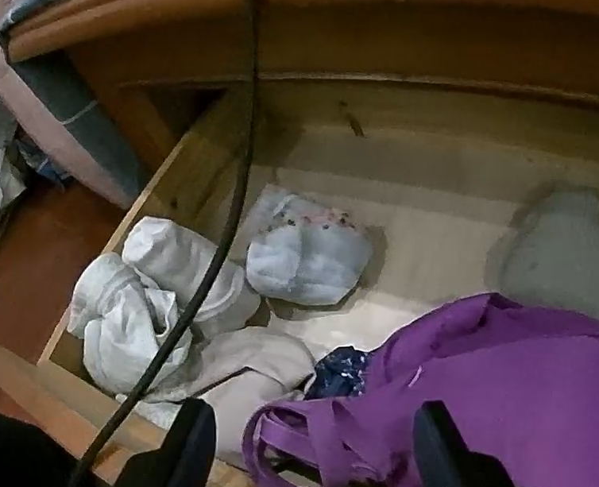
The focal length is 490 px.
(1) What is the depth value of the point at column 596, row 12? Answer in mm.
Solution: 108
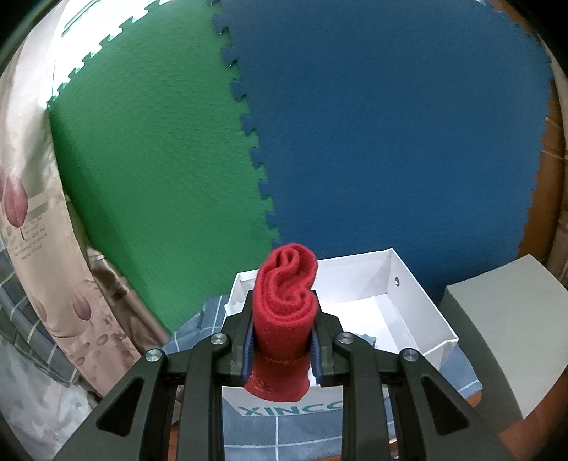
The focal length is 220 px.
(2) What is the depth value of the point at column 187, row 272? Answer in mm.
Solution: 561
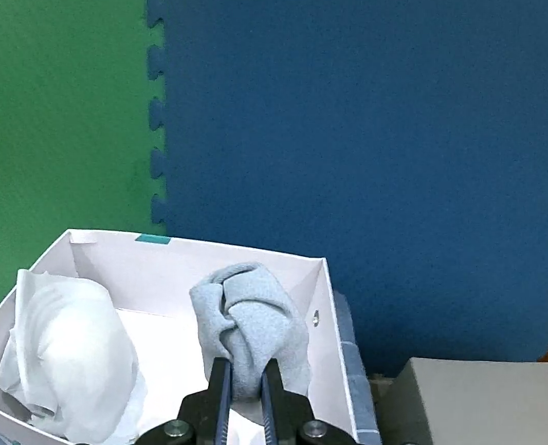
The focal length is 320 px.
(3) What is the depth value of the point at column 187, row 318? Answer in mm.
Solution: 354
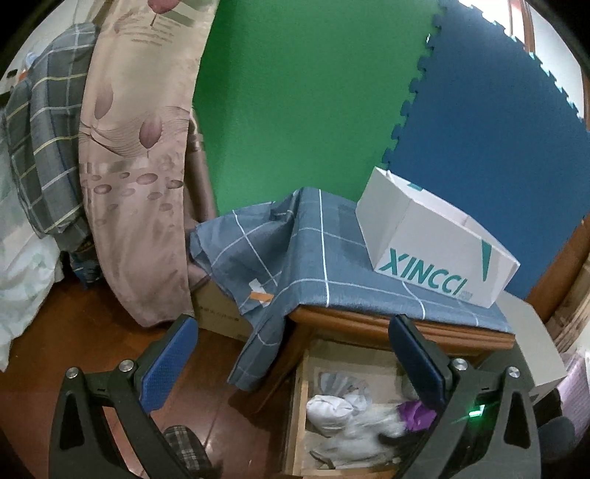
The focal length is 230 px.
(4) What is the depth value of the point at column 461, row 161? Answer in mm.
Solution: 477
